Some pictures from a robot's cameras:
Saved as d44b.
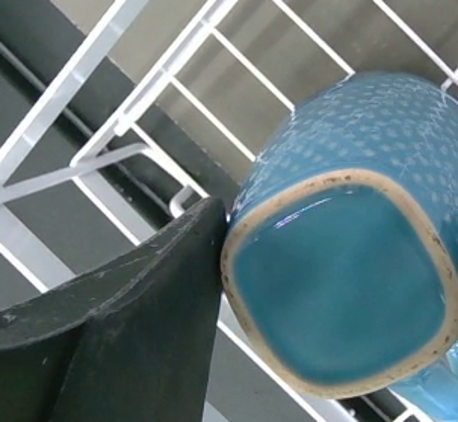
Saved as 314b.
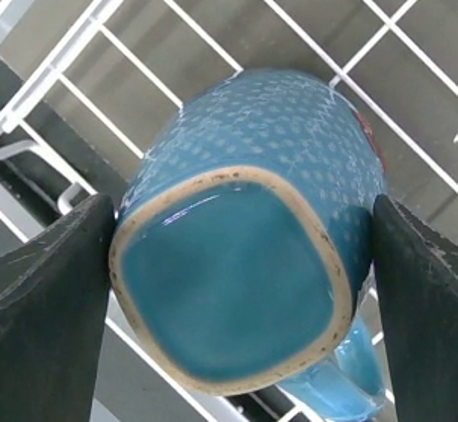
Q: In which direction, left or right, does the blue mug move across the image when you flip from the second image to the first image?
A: right
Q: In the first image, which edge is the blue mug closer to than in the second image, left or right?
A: right
